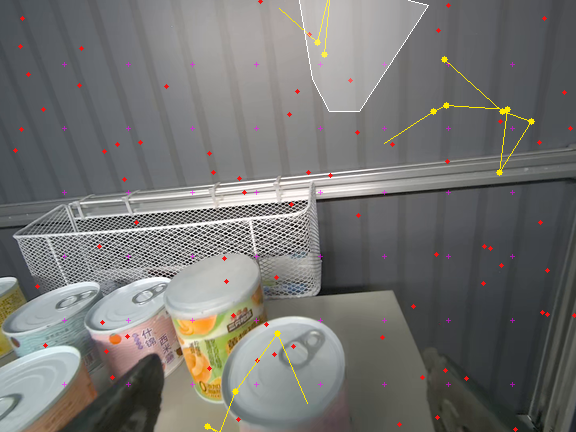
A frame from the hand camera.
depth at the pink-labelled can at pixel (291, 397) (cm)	14.1
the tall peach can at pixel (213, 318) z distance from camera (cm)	19.0
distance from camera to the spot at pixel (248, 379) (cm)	15.6
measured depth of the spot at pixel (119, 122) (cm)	41.3
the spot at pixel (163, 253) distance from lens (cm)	32.8
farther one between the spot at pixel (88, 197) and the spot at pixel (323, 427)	spot at pixel (88, 197)
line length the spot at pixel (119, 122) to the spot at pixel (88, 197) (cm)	13.3
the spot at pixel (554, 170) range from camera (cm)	33.8
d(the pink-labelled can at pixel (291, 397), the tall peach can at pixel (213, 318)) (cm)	7.6
